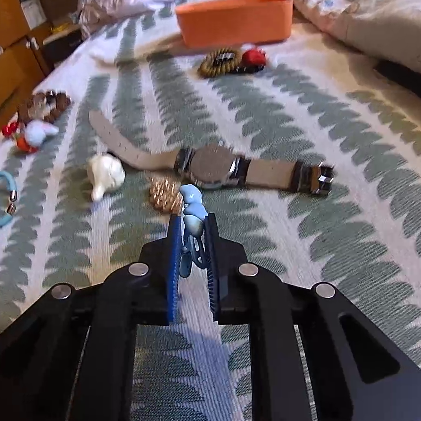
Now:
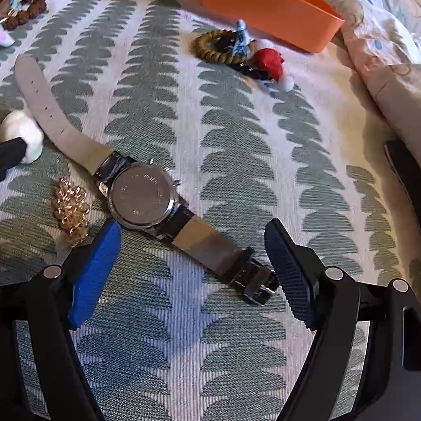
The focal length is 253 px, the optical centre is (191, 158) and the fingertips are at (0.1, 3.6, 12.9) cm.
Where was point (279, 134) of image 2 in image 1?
[284, 95]
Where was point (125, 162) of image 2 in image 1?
[192, 150]
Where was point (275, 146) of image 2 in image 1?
[285, 101]
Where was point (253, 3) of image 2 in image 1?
[224, 27]
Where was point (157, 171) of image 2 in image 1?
[215, 146]
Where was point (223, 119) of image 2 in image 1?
[242, 102]
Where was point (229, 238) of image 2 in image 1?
[281, 161]
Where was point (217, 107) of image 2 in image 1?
[234, 97]
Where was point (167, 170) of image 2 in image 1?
[220, 144]
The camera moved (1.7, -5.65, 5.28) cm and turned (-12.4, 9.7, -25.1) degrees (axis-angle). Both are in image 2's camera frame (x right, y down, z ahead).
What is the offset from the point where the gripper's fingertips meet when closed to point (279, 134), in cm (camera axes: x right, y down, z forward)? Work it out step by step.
Same point in image 1: (284, 95)
Lens distortion: small
Without the rotation = (284, 95) rotated by (12.4, -9.7, 25.1) degrees = (272, 78)
Parallax in y = 78 − 134 = -56 px
Pixels from centre = 78 − 158 = -80 px
Depth = (focal length × move down − pixels from centre × move ahead) / parallax = (253 × (-5.65) − (-80) × 5.28) / (-56) = (-1429.45 − (-422.4)) / (-56) = -1007.05 / (-56) = 18.0 cm
Right of the camera ≈ 6.6 cm
Down from the camera ≈ -1.8 cm
Offset = (right, down, depth) − fingertips = (6.6, -1.8, 18.0) − (0.1, 3.6, 12.9) = (6.5, -5.4, 5.1) cm
If I closed now, would that point be between the fingertips? no
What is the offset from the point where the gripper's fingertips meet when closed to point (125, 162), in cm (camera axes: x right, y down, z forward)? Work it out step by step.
Same point in image 1: (192, 150)
Lens distortion: small
Without the rotation = (192, 150) rotated by (12.4, -9.7, 25.1) degrees = (165, 87)
Parallax in y = 87 − 162 = -75 px
Pixels from centre = 87 − 158 = -71 px
Depth = (focal length × move down − pixels from centre × move ahead) / parallax = (253 × (-5.65) − (-71) × 5.28) / (-75) = (-1429.45 − (-374.88)) / (-75) = -1054.57 / (-75) = 14.1 cm
Right of the camera = (x − centre x) × depth / focal length = (125 − 191) × 14.1 / 253 = -3.7 cm
Down from the camera = (y − centre y) × depth / focal length = (162 − 158) × 14.1 / 253 = 0.2 cm
Offset = (right, down, depth) − fingertips = (-3.7, 0.2, 14.1) − (0.1, 3.6, 12.9) = (-3.8, -3.4, 1.2) cm
If I closed now, would that point be between the fingertips? no
